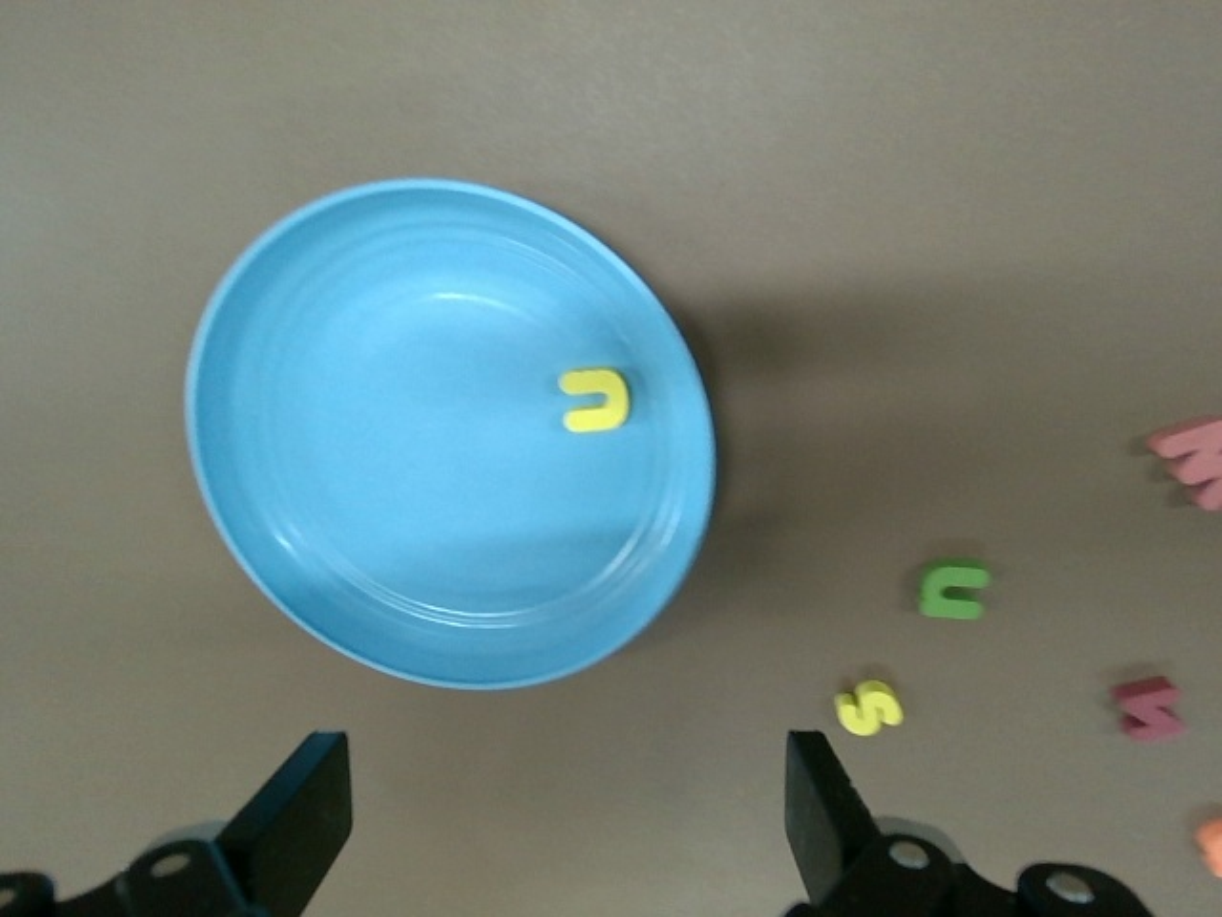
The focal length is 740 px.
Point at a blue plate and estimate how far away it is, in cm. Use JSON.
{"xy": [346, 383], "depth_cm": 28.7}
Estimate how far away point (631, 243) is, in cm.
26.4
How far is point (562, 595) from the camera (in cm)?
30.4
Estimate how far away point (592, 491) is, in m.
0.291
